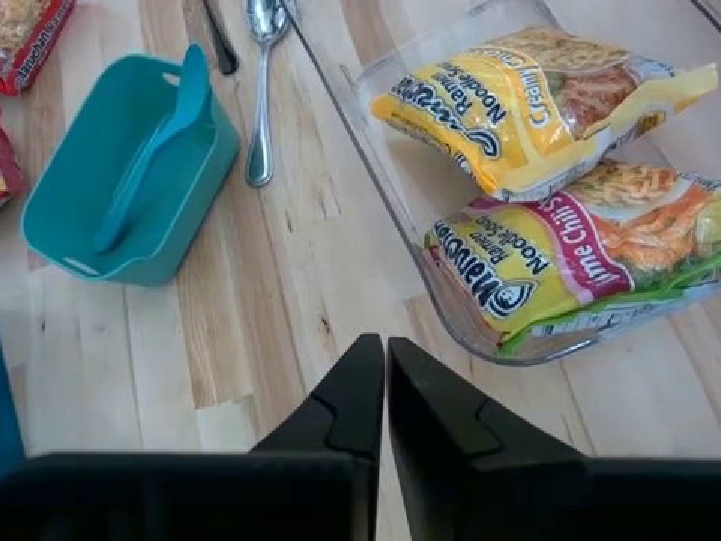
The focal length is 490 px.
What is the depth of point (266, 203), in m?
0.352
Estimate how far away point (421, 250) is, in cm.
30.7
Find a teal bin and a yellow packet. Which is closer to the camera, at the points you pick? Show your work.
Teal bin: pixel (131, 102), depth ≈ 36.8 cm
Yellow packet: pixel (538, 99), depth ≈ 22.8 cm
Compare the depths: 22.8 < 36.8
Closer to the camera: yellow packet
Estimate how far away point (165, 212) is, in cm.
36.7
